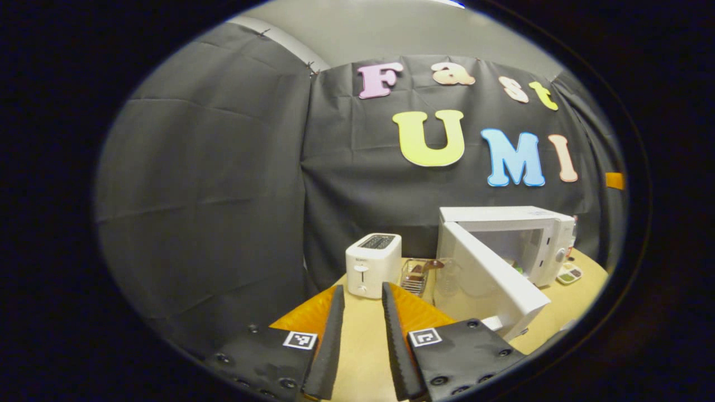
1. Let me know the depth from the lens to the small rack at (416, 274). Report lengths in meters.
Roughly 0.459 m.
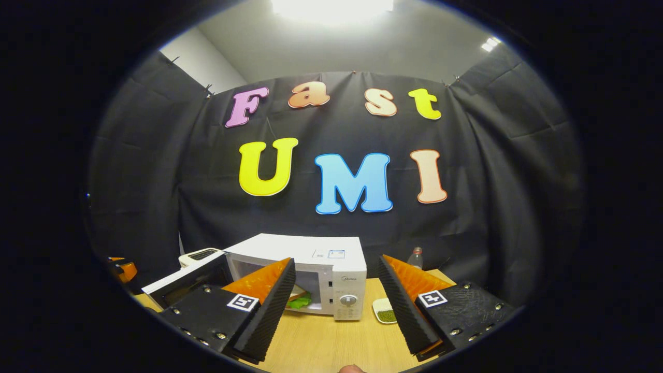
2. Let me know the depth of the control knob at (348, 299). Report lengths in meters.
Roughly 0.326 m.
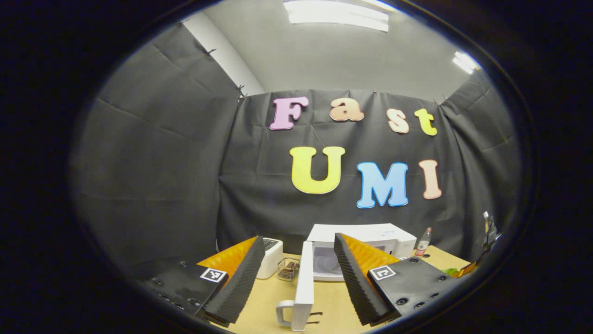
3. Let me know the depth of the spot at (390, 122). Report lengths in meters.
Roughly 0.899 m.
